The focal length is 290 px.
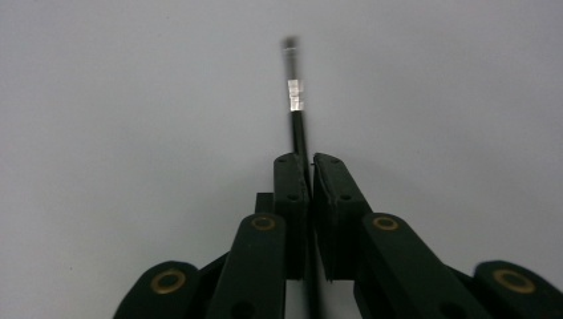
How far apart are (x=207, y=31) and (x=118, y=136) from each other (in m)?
0.060

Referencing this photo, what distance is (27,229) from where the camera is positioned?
11.3 cm

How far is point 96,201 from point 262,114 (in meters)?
0.075

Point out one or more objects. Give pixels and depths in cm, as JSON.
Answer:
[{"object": "thin brush", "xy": [295, 105], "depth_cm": 12.1}]

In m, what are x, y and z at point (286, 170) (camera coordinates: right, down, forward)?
(0.002, 0.004, 0.087)

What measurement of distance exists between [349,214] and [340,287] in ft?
0.101

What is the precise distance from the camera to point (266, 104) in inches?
4.77

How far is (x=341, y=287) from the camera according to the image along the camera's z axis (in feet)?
0.290

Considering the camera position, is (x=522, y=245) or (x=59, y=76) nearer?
(x=522, y=245)

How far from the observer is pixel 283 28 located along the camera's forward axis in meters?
0.129

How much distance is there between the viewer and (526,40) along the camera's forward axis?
0.405 feet

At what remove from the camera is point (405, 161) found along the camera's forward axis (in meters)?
0.114

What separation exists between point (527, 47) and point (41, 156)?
8.32 inches

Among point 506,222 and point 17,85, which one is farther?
point 17,85

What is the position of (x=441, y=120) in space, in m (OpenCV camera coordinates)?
(0.065, -0.016, 0.117)

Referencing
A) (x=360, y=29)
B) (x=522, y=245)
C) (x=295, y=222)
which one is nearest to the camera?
(x=295, y=222)

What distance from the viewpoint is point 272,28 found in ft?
0.424

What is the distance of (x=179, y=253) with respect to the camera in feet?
0.358
